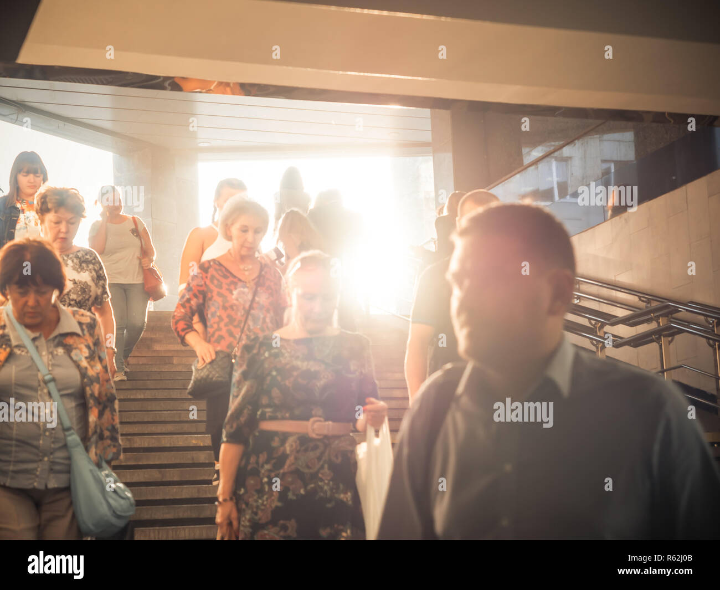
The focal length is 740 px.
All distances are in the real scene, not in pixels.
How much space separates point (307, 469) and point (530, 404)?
1.17m

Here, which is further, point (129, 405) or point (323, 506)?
point (129, 405)

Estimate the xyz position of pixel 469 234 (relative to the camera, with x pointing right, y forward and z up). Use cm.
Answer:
(32, 213, 17)

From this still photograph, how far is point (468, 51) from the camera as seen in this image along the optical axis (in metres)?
5.14

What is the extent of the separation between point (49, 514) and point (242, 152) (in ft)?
41.3

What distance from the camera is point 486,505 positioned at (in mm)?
2037

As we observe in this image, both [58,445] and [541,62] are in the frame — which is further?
[541,62]

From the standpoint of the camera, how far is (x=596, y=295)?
739 cm

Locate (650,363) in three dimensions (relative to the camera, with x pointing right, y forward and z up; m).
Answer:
(2.83, 7.17, -0.66)

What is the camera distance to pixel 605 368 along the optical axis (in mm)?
2027

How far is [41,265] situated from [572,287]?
2.33 meters

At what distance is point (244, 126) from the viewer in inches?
544

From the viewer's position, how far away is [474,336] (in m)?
2.11

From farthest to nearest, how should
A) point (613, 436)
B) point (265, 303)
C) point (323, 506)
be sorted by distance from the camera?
point (265, 303)
point (323, 506)
point (613, 436)

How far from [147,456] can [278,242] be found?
1.64 metres

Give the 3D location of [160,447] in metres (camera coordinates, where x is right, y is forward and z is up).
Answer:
(-1.33, 4.93, -1.02)

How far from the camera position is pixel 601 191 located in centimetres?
783

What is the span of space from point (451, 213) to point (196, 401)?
2751mm

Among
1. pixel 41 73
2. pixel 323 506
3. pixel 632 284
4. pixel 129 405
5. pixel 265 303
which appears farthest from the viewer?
pixel 632 284

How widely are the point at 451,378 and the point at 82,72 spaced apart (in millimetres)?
3794

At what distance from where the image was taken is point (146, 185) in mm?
14039

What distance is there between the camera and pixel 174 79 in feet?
16.5
